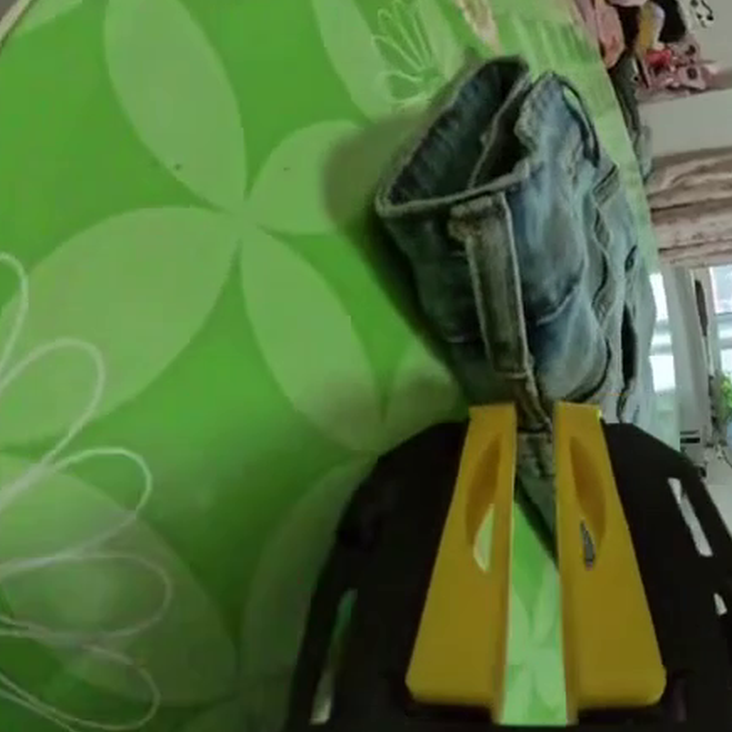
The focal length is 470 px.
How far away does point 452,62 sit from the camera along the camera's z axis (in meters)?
0.229

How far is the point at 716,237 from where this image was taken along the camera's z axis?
1826 millimetres

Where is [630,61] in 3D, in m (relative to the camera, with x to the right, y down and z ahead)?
(0.858, -1.151, 1.338)

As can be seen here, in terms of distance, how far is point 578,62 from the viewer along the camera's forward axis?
1.581ft

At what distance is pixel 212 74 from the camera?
0.396 ft

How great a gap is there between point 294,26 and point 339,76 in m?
0.026

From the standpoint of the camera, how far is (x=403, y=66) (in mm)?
193

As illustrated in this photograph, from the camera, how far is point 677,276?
7.220 ft

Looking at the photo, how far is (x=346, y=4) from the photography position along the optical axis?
16.5 centimetres

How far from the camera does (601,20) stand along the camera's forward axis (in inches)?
46.20

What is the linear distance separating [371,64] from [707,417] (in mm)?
3599

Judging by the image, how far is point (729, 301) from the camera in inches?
98.91

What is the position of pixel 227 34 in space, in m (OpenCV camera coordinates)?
(-0.048, -0.097, 0.124)

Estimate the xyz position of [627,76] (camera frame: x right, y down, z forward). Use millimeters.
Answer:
(872, -1116, 1390)
